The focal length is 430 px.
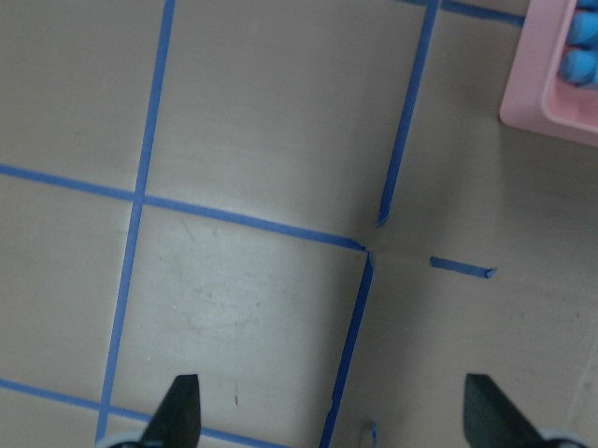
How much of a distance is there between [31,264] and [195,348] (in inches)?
7.54

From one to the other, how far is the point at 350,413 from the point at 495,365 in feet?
0.515

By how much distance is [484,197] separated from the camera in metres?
0.419

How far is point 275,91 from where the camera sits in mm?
415

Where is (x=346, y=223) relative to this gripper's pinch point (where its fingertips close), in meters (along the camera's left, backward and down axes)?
(-0.032, -0.268, -0.060)

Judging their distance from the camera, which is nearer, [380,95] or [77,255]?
[380,95]

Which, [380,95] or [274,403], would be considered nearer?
[380,95]

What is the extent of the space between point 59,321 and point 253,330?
0.207 m

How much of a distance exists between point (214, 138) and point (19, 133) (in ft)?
0.648

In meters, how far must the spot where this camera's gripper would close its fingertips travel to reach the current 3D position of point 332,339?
0.292

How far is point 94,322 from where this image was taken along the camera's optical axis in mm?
455

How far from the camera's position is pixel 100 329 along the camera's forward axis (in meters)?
0.456

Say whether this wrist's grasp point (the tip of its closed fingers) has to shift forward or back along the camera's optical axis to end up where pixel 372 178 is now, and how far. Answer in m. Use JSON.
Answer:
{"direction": "forward", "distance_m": 0.261}

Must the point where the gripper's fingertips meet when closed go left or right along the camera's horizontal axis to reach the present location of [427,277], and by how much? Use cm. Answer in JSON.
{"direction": "right", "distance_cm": 11.3}

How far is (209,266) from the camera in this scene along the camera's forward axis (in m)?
0.441

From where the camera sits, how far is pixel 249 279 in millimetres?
441

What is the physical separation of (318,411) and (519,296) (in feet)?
0.779

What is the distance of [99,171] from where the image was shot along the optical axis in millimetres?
433

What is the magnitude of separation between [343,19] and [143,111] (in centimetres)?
21.0

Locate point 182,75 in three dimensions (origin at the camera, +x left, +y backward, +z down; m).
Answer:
(0.114, -0.417, -0.145)

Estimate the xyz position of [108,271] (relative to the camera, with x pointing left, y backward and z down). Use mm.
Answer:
(198, -447, 47)

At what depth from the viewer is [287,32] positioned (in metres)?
0.407

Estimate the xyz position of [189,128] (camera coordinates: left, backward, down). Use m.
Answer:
(0.110, -0.423, -0.095)

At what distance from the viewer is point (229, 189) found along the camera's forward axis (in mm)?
430

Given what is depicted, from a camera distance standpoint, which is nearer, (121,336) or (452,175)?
(452,175)
